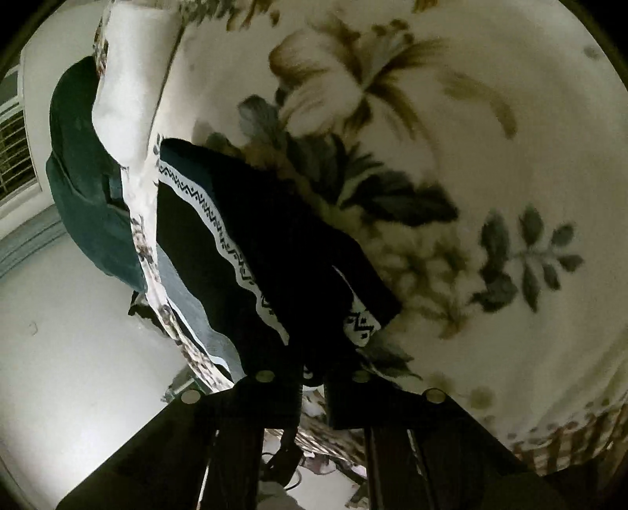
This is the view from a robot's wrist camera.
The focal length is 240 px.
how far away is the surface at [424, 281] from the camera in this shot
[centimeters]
11.7
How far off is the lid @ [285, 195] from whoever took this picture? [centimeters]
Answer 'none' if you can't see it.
none
